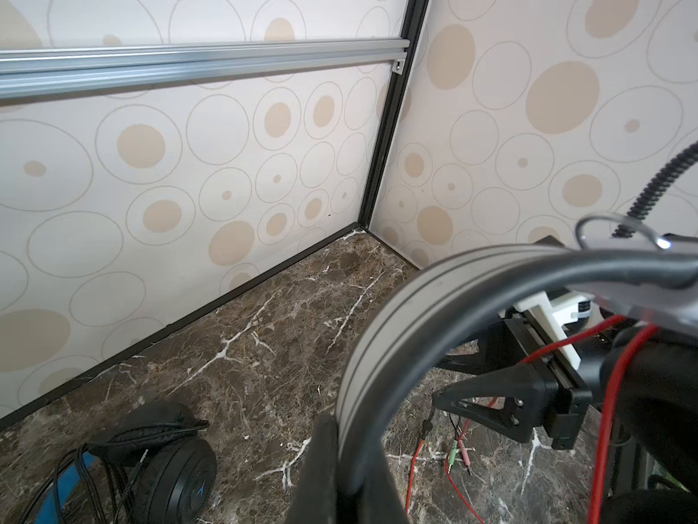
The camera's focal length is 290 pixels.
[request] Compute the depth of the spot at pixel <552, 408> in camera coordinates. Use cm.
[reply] 22.3 cm
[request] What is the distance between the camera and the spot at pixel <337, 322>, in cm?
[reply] 63.9 cm
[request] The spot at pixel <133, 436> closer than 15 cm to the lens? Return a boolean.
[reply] false
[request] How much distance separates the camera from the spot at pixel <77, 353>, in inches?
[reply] 19.0 in
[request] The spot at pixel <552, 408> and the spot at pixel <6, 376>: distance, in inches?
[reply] 27.1 in
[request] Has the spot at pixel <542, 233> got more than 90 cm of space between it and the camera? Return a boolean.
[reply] false
